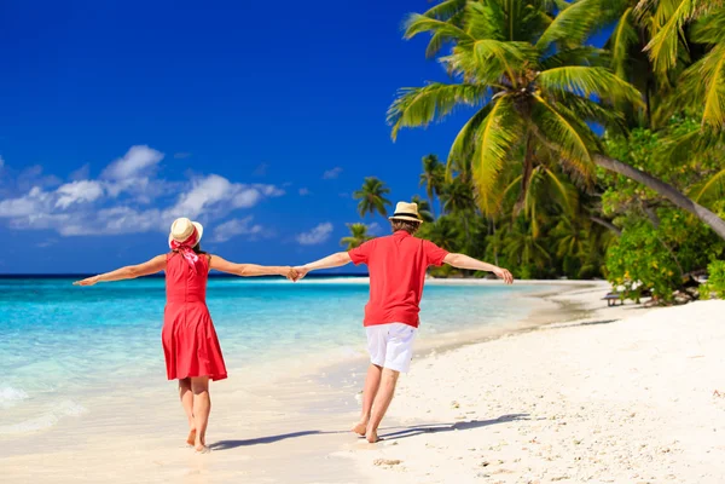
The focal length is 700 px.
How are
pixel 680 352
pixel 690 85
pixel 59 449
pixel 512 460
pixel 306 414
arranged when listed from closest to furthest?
pixel 512 460, pixel 59 449, pixel 306 414, pixel 680 352, pixel 690 85

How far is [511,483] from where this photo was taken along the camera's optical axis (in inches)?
159

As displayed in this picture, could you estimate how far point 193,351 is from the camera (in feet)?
16.4

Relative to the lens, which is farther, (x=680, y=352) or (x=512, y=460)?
(x=680, y=352)

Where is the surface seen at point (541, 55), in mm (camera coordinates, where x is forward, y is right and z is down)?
(16531, 4229, -4399)

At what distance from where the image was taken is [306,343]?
14938 millimetres

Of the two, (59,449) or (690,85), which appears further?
(690,85)

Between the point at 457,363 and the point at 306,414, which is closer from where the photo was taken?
the point at 306,414

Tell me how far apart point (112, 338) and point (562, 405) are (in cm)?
1264

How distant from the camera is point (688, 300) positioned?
61.2 ft

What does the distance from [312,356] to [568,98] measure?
8.87 meters

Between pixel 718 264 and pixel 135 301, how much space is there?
30.5m

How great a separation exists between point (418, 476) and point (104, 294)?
50.9m

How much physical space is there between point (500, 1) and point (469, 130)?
330 centimetres

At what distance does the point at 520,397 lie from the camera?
7.04 metres

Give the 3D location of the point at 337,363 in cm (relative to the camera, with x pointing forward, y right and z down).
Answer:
(1150, -41, 199)

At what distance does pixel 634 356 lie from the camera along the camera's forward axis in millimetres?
8828

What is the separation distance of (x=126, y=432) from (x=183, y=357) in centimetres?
186

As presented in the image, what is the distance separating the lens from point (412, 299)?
526cm

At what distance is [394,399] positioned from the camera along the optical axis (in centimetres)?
748

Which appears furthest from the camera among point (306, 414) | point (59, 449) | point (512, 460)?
point (306, 414)

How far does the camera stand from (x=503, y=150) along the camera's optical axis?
15.1 meters

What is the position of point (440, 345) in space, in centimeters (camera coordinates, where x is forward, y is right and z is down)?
(1356, 151, 200)
